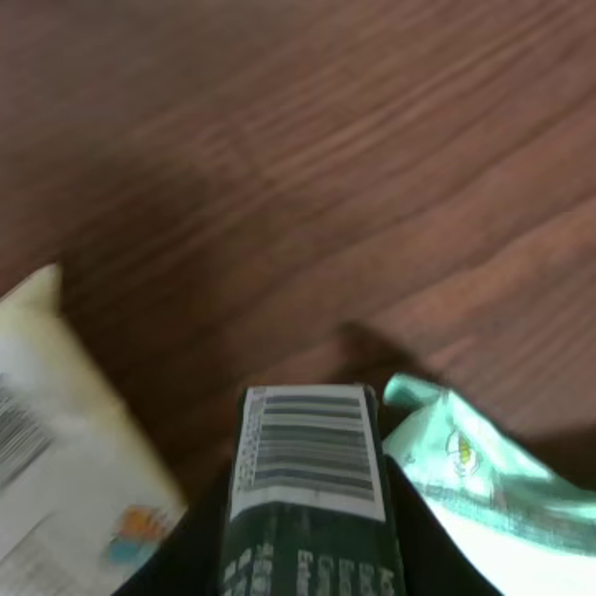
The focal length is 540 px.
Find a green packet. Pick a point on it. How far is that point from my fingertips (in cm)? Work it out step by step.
Where the fingertips would meet: pixel (293, 489), depth ≈ 9.5 cm
Green packet: pixel (312, 535), depth ≈ 6.3 cm
Forward = object depth - fingertip depth = 6.3 - 9.5 = -3.2 cm
Right of the fingertips ≈ 0.2 cm
Down from the fingertips ≈ -0.6 cm
Distance = √(forward² + right² + down²) = √((-3.2)² + 0.2² + (-0.6)²) = 3.3 cm
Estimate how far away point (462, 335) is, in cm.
18.0
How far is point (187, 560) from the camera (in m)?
0.062
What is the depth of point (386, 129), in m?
0.193
